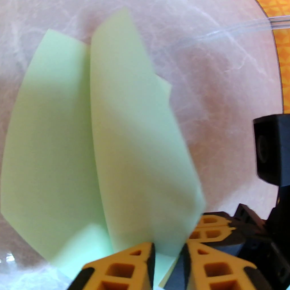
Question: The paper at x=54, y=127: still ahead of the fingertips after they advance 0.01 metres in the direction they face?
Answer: yes

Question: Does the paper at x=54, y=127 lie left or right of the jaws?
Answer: left

